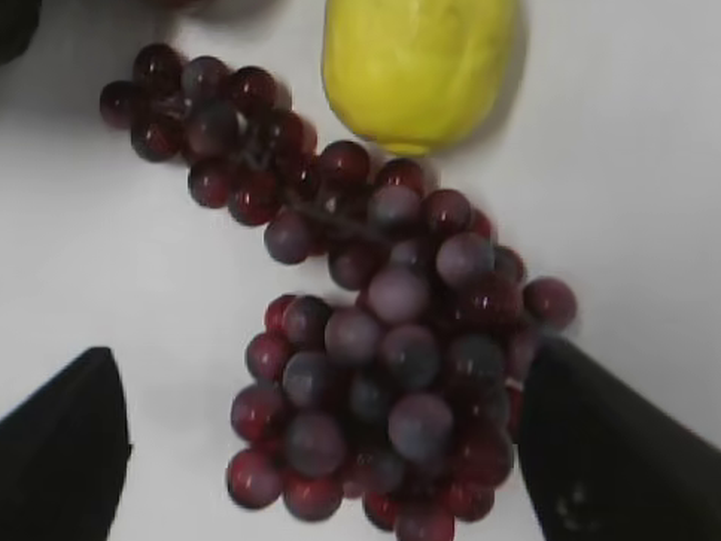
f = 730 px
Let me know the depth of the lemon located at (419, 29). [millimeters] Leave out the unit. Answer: 218
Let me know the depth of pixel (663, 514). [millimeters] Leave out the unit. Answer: 77
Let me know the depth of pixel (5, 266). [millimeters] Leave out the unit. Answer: 298
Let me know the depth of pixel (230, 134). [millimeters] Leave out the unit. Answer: 257
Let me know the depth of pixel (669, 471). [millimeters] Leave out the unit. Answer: 82
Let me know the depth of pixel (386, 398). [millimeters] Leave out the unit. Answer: 220
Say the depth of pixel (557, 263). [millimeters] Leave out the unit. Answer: 280
